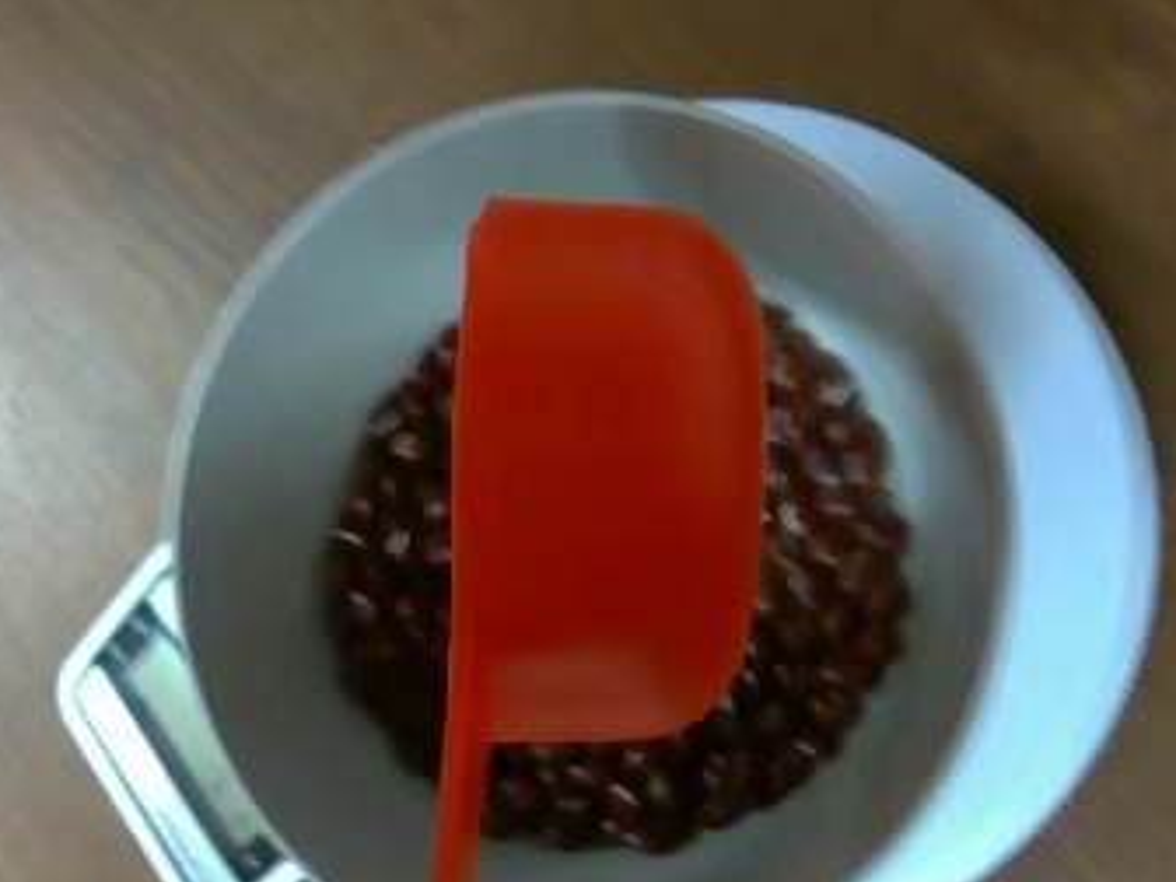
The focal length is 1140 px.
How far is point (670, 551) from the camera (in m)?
0.12
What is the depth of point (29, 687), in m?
0.30
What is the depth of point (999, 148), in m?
0.21
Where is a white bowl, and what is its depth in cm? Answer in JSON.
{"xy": [351, 288], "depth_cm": 18.8}
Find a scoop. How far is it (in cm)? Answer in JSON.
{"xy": [607, 463], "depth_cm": 11.4}
